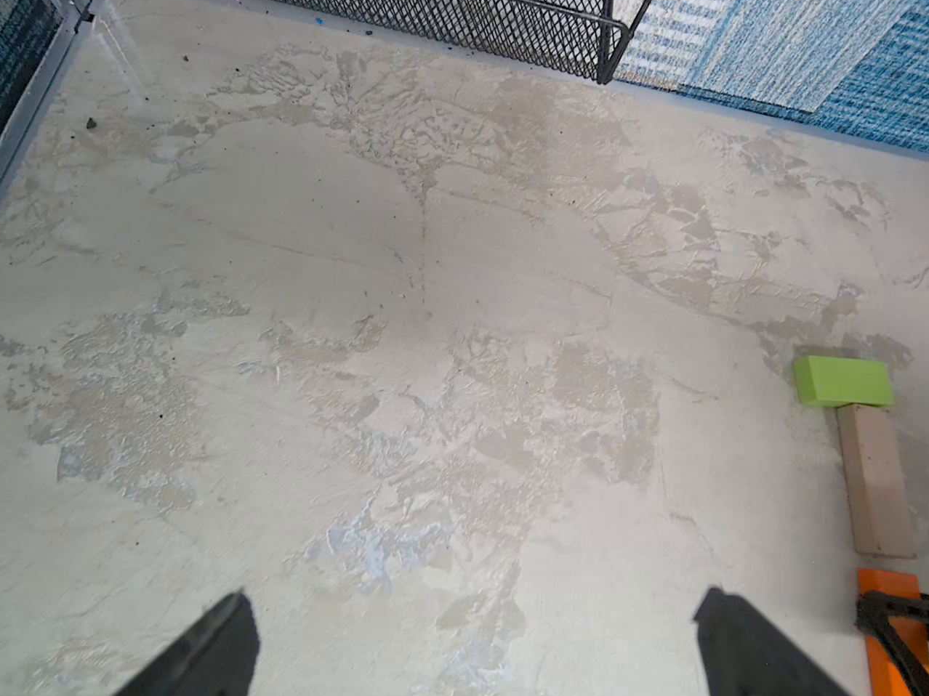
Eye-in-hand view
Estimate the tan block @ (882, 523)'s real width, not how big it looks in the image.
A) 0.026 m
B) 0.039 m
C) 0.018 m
B
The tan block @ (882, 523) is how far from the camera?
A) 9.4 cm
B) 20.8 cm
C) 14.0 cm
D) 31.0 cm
D
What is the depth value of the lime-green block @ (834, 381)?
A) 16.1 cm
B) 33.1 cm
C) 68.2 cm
B
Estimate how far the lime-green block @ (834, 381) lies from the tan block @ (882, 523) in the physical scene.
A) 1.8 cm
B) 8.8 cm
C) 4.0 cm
B
